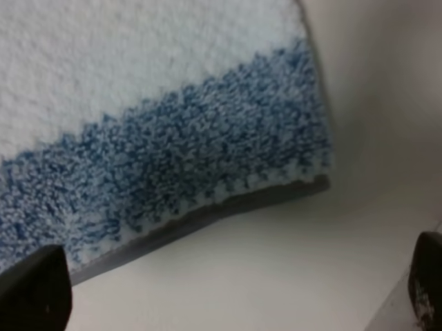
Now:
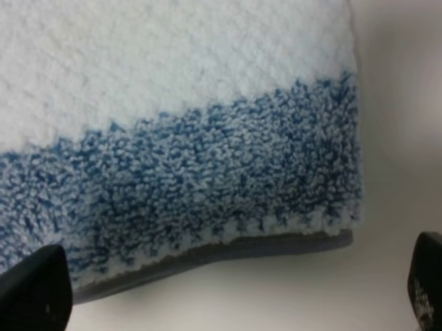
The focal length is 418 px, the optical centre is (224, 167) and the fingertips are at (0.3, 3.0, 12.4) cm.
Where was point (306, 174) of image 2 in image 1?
[278, 133]
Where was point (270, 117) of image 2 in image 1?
[238, 89]
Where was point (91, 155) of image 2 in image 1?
[91, 144]
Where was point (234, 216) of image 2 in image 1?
[222, 179]
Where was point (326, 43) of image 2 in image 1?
[274, 18]
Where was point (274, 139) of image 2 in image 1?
[245, 108]
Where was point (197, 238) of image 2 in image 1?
[193, 202]
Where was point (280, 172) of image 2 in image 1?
[255, 136]
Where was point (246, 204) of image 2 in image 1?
[231, 167]
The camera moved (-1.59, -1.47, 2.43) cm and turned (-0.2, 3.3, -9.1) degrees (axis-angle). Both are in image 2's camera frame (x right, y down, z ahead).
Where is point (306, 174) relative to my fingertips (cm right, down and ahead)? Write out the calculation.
In image 1: (278, 133)
Lens distortion: small
Without the rotation = (278, 133) rotated by (0.2, -3.3, 9.1) degrees = (259, 139)
Disparity in x = 259 − 306 = -47 px
Pixels from centre = 259 − 224 = 35 px
Depth = (focal length × move right − pixels from centre × move ahead) / disparity = (418 × (-1.59) − 35 × 2.43) / (-47) = (-664.62 − 85.05) / (-47) = -749.67 / (-47) = 16.0 cm
Right of the camera = (x − centre x) × depth / focal length = (306 − 224) × 16.0 / 418 = 3.1 cm
Down from the camera = (y − centre y) × depth / focal length = (174 − 167) × 16.0 / 418 = 0.3 cm
From the fingertips = (right, down, depth) − fingertips = (3.1, 0.3, 16.0) − (0.3, 3.0, 12.4) = (2.8, -2.7, 3.6) cm
Would closing now pinch that exact spot? no
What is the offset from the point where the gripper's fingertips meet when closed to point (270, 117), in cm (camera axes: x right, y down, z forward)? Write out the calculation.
In image 1: (238, 89)
Lens distortion: small
Without the rotation = (238, 89) rotated by (0.2, -3.3, 9.1) degrees = (226, 89)
Disparity in x = 226 − 270 = -44 px
Pixels from centre = 226 − 224 = 2 px
Depth = (focal length × move right − pixels from centre × move ahead) / disparity = (418 × (-1.59) − 2 × 2.43) / (-44) = (-664.62 − 4.86) / (-44) = -669.48 / (-44) = 15.2 cm
Right of the camera = (x − centre x) × depth / focal length = (270 − 224) × 15.2 / 418 = 1.7 cm
Down from the camera = (y − centre y) × depth / focal length = (117 − 167) × 15.2 / 418 = -1.8 cm
From the fingertips = (right, down, depth) − fingertips = (1.7, -1.8, 15.2) − (0.3, 3.0, 12.4) = (1.4, -4.8, 2.8) cm
Would closing now pinch that exact spot? no
